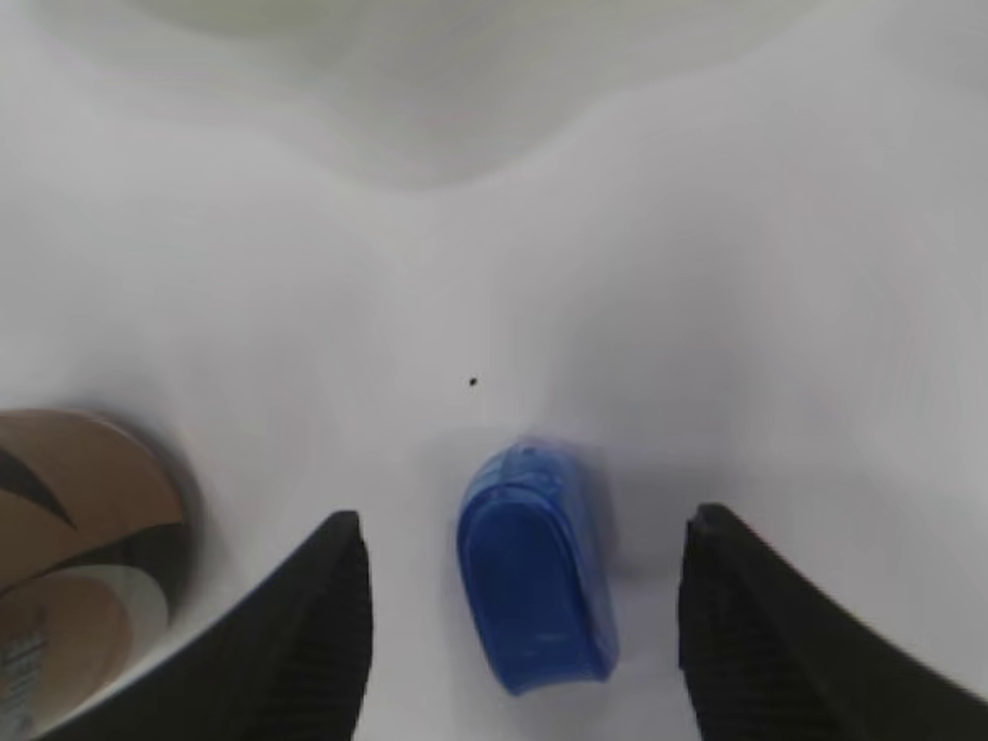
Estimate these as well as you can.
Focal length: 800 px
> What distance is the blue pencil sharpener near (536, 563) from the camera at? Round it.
12cm
